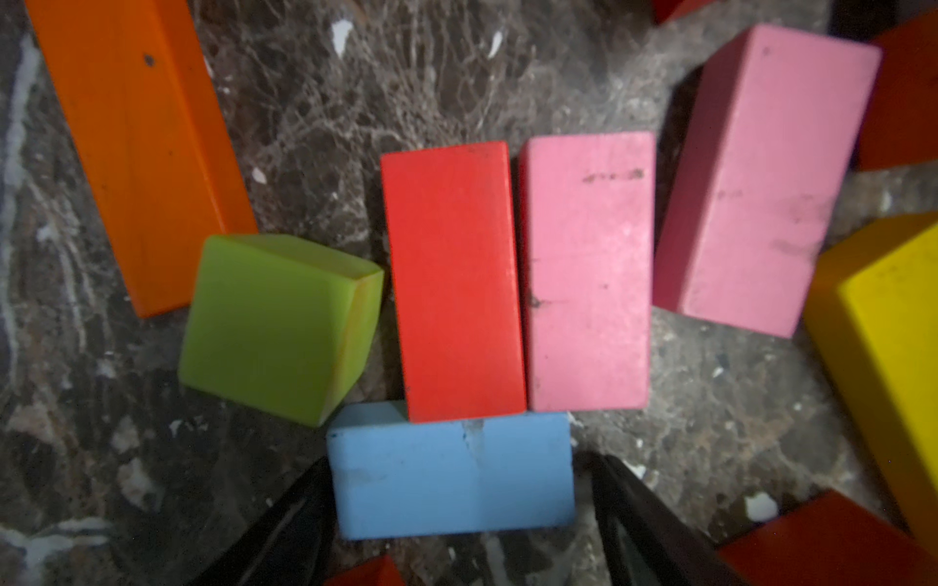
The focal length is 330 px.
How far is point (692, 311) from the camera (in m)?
0.076
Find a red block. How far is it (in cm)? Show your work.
Position in the image: (447, 188)
Edges: (443, 148), (471, 418)
Span in pixels = sqrt((471 - 443)**2 + (418 - 148)**2) = 271 px
Physical span ~ 6.0 cm
Depth = focal length * physical span / span in pixels = 330 * 6.0 / 271 = 7.3 cm
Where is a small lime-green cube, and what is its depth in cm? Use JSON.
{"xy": [281, 324], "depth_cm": 6.4}
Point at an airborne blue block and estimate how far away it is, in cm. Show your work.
Position in the image: (474, 474)
Edges: (332, 473), (571, 458)
Span in pixels = sqrt((571 - 332)**2 + (473 - 458)**2) = 239 px
Physical span ~ 6.0 cm
Depth = focal length * physical span / span in pixels = 330 * 6.0 / 239 = 8.3 cm
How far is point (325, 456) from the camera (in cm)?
9.8
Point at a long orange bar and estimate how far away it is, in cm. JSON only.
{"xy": [122, 52], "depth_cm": 7.4}
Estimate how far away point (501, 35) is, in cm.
8.5
